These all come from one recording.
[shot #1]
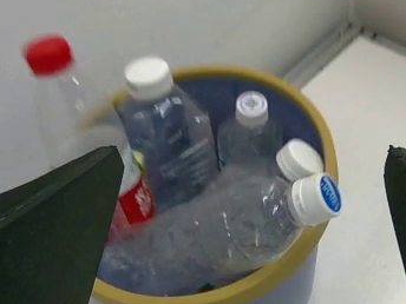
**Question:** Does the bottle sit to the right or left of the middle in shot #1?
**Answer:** Left

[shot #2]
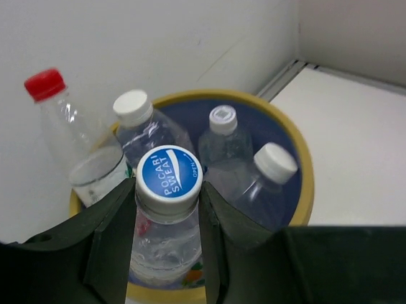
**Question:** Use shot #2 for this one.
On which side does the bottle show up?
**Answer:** Left

